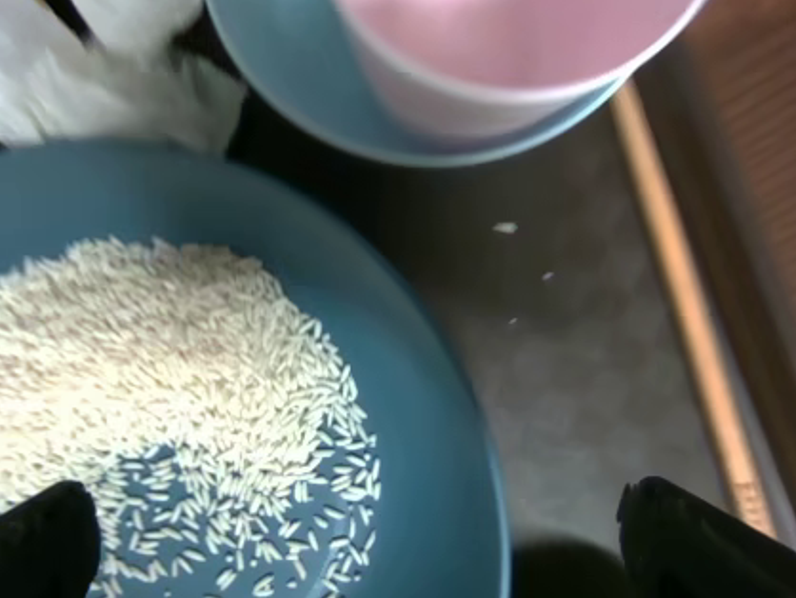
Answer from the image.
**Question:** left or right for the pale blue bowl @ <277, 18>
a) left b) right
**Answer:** a

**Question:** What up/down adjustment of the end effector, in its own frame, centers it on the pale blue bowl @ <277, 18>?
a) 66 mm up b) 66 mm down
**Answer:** a

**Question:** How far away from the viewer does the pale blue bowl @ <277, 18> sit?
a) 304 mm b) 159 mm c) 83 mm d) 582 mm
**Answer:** b

